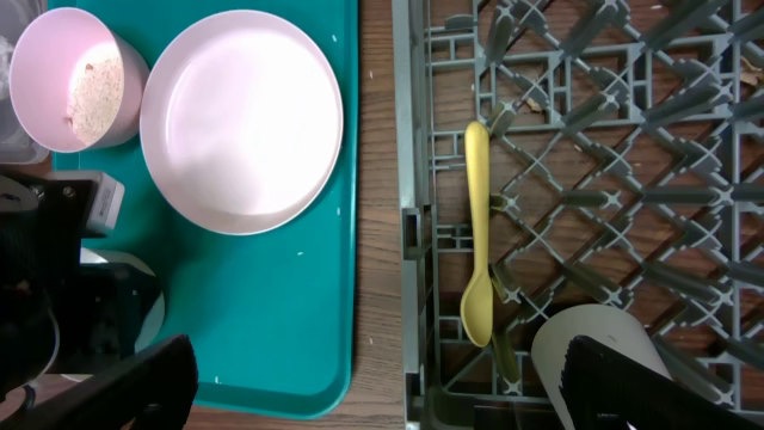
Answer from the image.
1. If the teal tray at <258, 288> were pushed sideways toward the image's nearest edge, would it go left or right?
left
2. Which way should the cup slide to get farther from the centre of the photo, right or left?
left
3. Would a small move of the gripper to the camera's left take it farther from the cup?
no
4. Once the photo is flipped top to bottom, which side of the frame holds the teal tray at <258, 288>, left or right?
left
